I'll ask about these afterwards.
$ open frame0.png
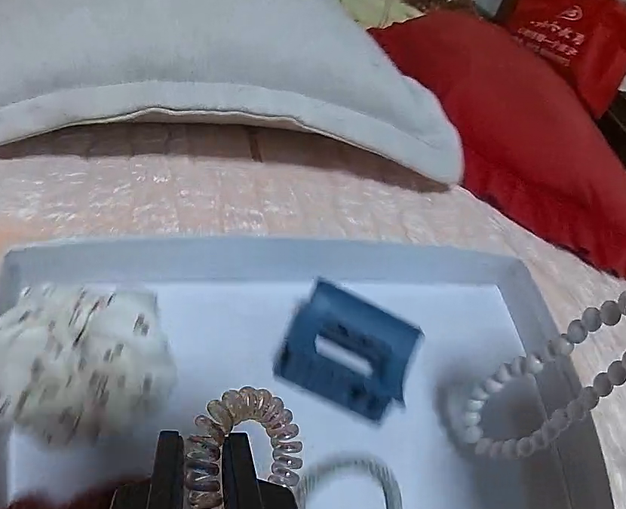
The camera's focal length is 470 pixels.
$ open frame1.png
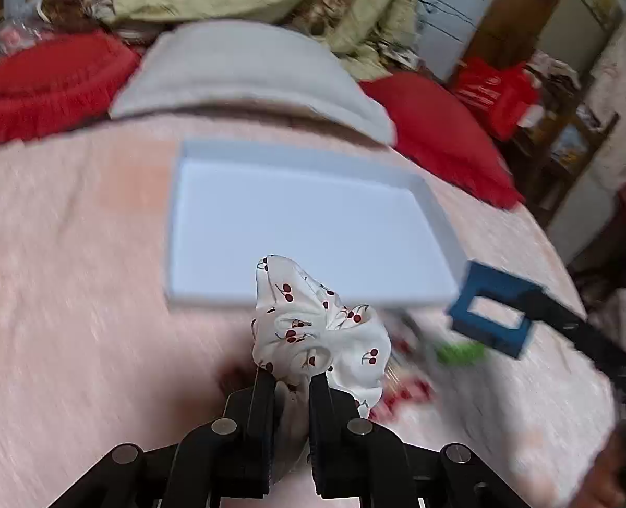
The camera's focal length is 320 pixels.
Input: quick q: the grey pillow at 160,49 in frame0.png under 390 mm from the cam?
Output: Yes.
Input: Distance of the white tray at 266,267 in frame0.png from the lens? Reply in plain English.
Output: That's 257 mm.
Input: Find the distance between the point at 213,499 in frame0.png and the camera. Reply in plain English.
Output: 108 mm from the camera.
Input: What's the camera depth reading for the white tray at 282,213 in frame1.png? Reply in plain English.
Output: That's 349 mm.
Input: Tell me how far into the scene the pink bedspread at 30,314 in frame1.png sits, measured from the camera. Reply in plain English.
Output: Maybe 191 mm.
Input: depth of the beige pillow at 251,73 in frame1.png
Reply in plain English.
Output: About 397 mm.
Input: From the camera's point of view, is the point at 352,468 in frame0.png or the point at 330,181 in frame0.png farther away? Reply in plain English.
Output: The point at 330,181 in frame0.png, I'd say.
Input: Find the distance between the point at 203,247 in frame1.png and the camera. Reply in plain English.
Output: 291 mm or so.
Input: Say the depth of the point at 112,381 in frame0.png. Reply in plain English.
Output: Depth: 164 mm.
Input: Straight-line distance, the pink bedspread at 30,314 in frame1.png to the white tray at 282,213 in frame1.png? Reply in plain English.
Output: Roughly 274 mm.
